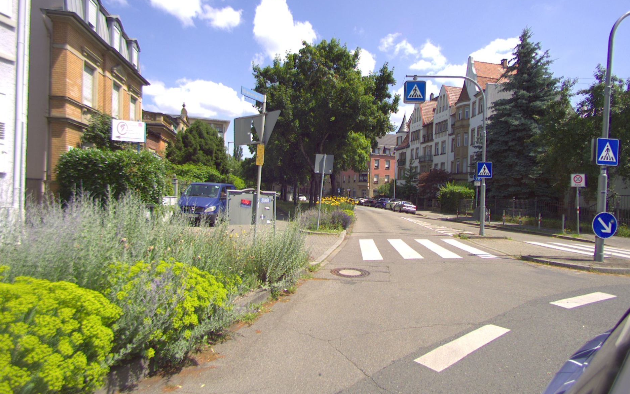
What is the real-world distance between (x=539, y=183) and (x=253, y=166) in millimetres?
40344

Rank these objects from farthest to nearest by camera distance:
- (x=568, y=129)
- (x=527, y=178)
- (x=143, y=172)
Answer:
1. (x=527, y=178)
2. (x=568, y=129)
3. (x=143, y=172)

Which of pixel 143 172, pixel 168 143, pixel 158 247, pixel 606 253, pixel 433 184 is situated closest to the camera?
pixel 158 247

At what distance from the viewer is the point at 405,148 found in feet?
211

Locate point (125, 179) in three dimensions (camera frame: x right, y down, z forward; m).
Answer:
(-6.82, -0.59, 11.90)

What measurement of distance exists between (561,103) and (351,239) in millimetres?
16551

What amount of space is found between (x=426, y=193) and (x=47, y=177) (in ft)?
136

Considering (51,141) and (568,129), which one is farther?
(568,129)

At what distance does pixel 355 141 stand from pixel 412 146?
3553 cm

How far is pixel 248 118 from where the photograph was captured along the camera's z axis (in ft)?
23.3

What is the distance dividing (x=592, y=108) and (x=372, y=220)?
13005mm

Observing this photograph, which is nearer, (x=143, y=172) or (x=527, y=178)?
(x=143, y=172)

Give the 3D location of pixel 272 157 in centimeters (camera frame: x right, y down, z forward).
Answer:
(-365, -329, 2897)

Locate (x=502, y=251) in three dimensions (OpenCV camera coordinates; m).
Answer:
(5.18, 1.46, 9.33)

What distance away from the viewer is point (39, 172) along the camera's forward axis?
44.0 feet

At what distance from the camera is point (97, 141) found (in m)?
14.0

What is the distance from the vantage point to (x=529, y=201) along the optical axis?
25.5 meters

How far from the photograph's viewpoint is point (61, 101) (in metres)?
13.1

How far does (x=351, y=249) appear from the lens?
9.45 m

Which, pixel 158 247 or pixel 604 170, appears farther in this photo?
pixel 604 170

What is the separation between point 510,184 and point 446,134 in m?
29.1

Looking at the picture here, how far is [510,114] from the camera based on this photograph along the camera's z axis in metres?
25.0

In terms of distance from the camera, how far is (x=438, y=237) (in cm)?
1242
